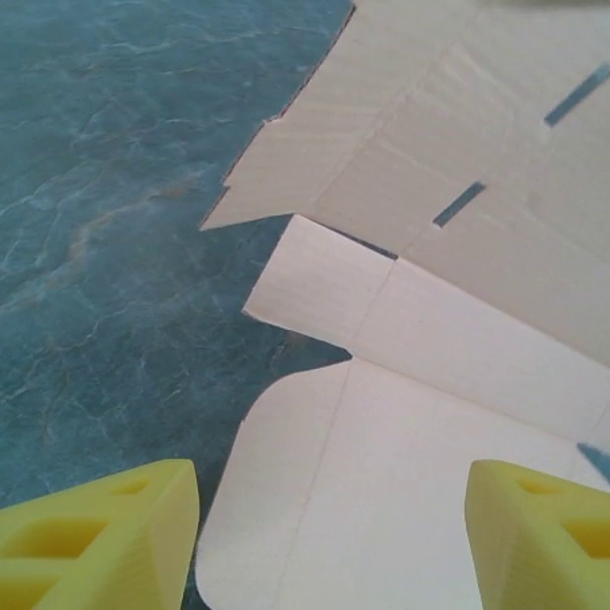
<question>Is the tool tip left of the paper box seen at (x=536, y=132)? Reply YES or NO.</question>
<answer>YES.</answer>
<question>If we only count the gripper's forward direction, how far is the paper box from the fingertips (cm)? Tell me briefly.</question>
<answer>It's 9.0 centimeters.</answer>
